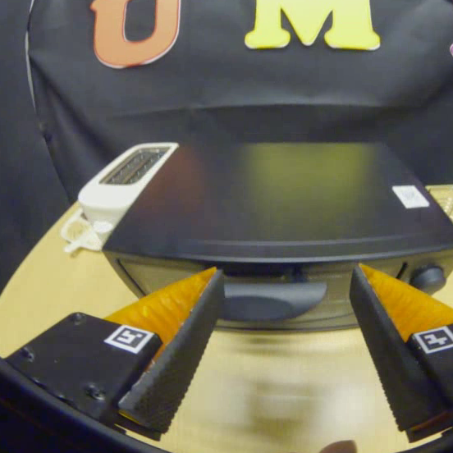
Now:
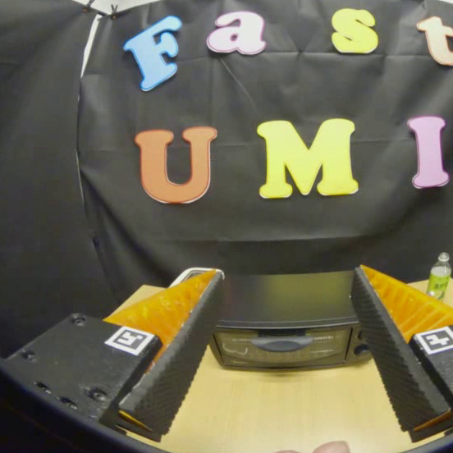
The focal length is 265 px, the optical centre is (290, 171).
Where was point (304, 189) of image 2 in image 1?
[307, 38]
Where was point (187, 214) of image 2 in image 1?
[149, 78]
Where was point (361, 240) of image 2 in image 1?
[382, 112]
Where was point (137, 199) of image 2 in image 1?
[88, 71]
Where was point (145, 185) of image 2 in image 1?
[98, 52]
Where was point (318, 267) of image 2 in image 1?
[320, 145]
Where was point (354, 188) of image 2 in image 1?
[374, 43]
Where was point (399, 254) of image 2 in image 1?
[426, 141]
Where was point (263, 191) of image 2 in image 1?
[250, 39]
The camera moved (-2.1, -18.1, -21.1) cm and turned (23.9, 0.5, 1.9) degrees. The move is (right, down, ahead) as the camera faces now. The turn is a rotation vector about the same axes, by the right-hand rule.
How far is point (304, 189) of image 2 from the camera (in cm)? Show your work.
Match in image 1: (307, 38)
Lens distortion: too large to triangulate
Depth ≈ 89.1 cm
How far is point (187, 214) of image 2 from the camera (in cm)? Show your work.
Match in image 1: (149, 78)
Lens distortion: too large to triangulate
Depth ≈ 85.4 cm
